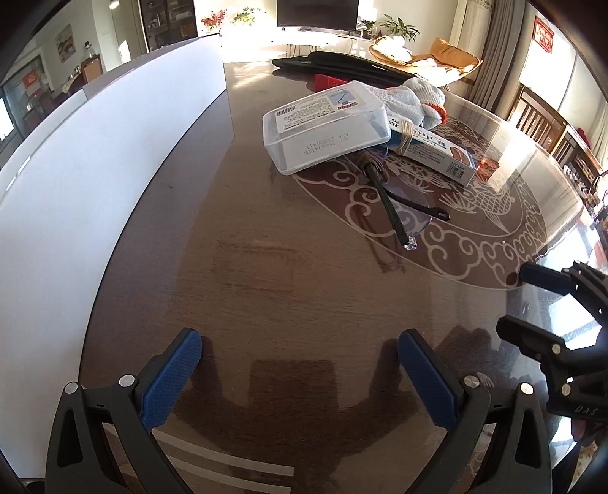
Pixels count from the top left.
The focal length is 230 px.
farther of point (385, 99) and point (310, 133) = point (385, 99)
depth at point (219, 260) (centimeters) = 13
point (310, 133) → point (182, 119) length (centimeters) = 16
point (182, 119) z-depth (centimeters) = 19
